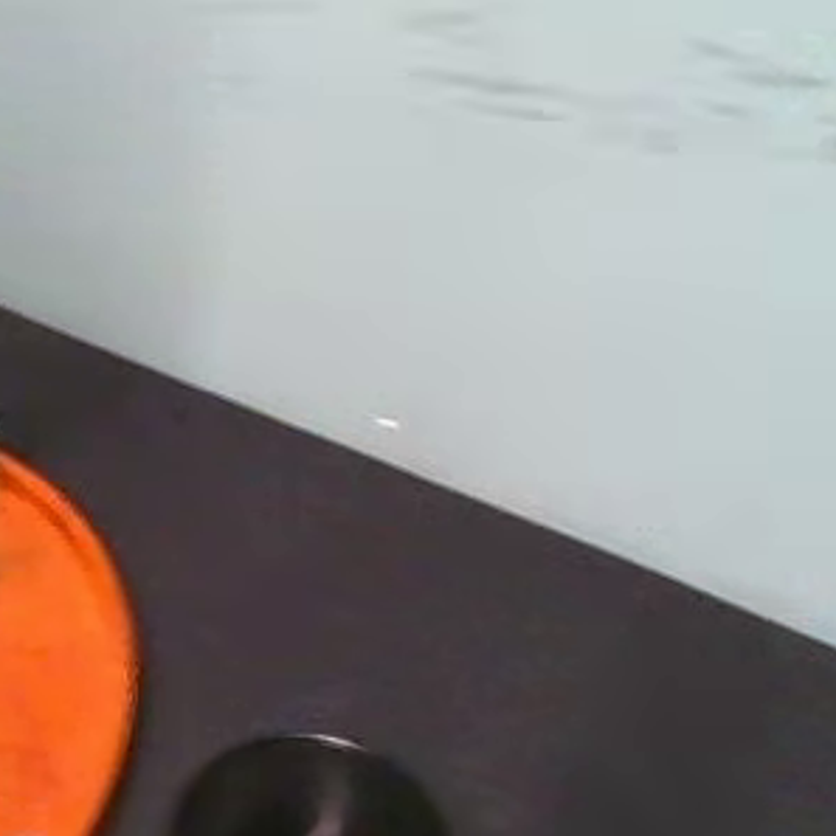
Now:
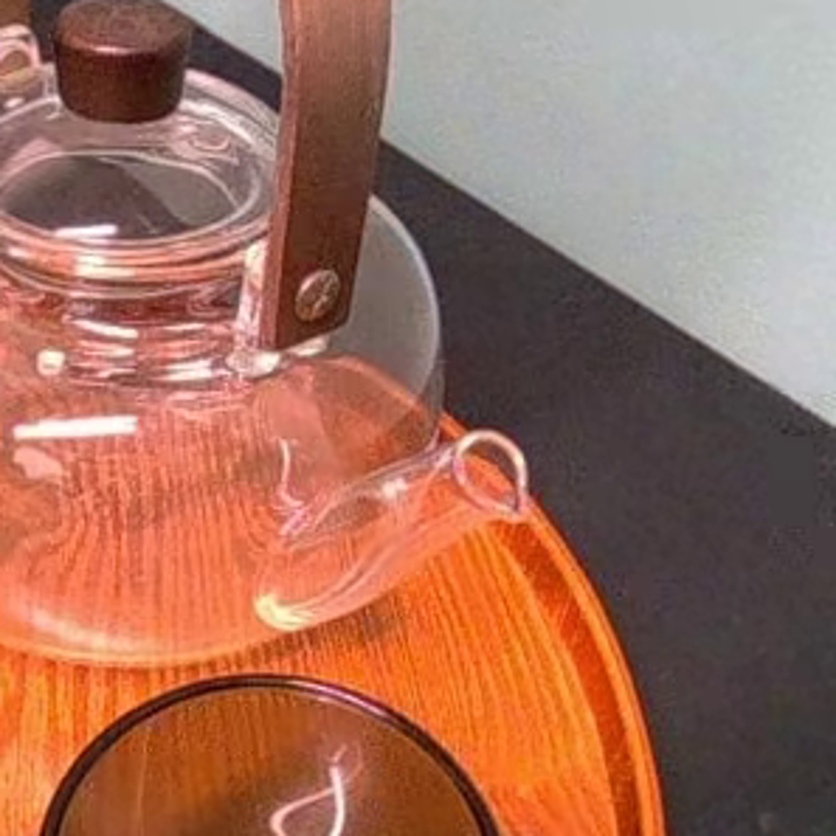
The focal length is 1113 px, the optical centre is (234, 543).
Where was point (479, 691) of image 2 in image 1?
[30, 600]
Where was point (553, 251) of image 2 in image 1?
[70, 335]
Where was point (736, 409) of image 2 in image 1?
[195, 411]
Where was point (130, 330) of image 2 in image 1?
out of view
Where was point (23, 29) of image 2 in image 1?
out of view
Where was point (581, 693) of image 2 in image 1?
[93, 587]
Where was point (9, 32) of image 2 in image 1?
out of view
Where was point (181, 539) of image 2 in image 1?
out of view
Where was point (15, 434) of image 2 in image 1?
out of view
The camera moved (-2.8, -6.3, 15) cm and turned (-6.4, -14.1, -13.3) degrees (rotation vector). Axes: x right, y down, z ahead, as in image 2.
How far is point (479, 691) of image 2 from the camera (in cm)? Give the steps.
Same point in image 1: (30, 600)
Lens distortion: small
Corrected for the turn = (30, 600) rotated by (6.4, 14.1, 13.3) degrees = (311, 460)
Parallax in y = 460 - 691 = -231 px
Pixels from centre = 460 - 543 = -83 px
Depth = (focal length × move down - pixels from centre × move ahead) / parallax = (1113 × (-6.3) - (-83) × 15) / (-231) = (-7011.9 - (-1245)) / (-231) = -5766.9 / (-231) = 25.0 cm
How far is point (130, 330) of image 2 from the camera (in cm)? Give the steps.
Same point in image 1: out of view, so can't triangulate
Estimated depth ≈ 20.5 cm
